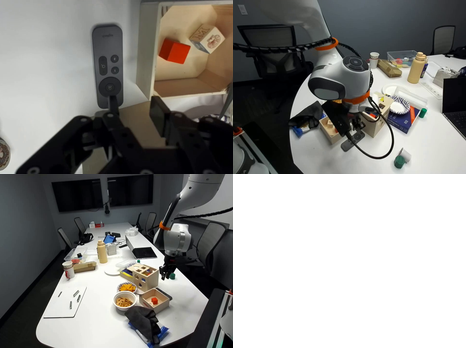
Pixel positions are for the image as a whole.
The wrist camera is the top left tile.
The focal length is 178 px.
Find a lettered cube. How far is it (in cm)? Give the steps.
Pixel: (208, 38)
Opposite edges: (197, 29), (216, 47)
Apparent span = √((216 − 197)² + (47 − 29)²) = 26 px
Physical span ≈ 4.0 cm
Depth = focal length × physical span ÷ apparent span = 178 × 4.0 ÷ 26 = 27.4 cm
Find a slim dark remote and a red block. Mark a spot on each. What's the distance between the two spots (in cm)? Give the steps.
Slim dark remote: pixel (108, 48), depth ≈ 26.9 cm
Red block: pixel (175, 51), depth ≈ 26.0 cm
Offset across the image ≈ 9.8 cm
Depth offset = 26.9 − 26.0 = 0.9 cm
Straight-line distance = √(offset across the image² + depth offset²) = √(9.8² + 0.9²) = 9.8 cm
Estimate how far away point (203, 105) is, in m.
0.350
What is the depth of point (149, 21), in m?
0.229
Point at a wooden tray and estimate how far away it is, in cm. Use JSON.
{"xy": [147, 48], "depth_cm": 24.7}
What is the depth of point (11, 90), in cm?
28.3
